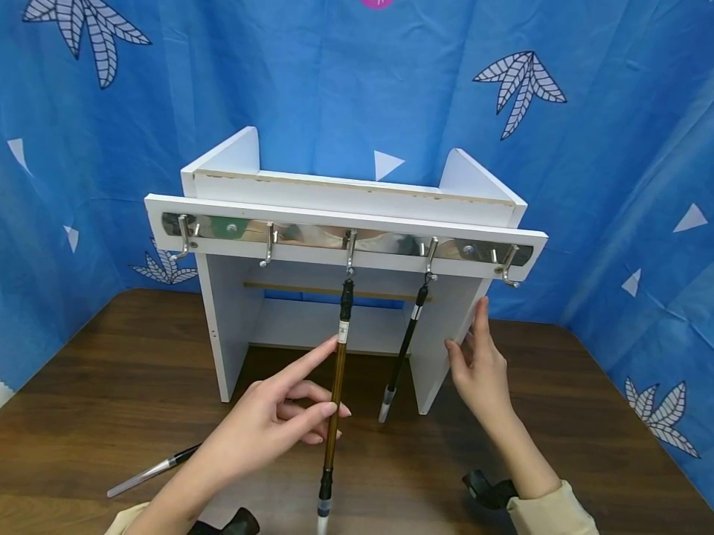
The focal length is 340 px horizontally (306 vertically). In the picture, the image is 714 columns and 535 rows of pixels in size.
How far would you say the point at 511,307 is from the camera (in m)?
0.76

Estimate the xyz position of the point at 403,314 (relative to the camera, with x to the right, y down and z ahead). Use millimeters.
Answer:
(97, 109, 718)

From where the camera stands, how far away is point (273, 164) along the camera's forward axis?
1.813 ft

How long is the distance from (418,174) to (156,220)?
0.41 meters

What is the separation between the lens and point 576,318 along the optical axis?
79.5cm

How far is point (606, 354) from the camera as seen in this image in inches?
26.91

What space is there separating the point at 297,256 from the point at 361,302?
0.41 meters

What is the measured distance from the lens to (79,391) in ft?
1.68

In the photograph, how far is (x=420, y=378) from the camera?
23.75 inches

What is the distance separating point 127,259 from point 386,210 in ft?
1.99

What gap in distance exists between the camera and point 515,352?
2.283 feet

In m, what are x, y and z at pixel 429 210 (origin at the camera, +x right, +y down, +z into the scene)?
(0.068, -0.060, 0.324)

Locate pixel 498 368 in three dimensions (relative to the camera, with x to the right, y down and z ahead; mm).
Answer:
(164, 130, 401)

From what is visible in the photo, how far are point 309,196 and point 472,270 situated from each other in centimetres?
20.1

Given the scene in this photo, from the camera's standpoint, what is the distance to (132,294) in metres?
0.71

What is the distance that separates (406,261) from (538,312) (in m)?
0.57

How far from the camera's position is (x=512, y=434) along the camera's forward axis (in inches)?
14.89
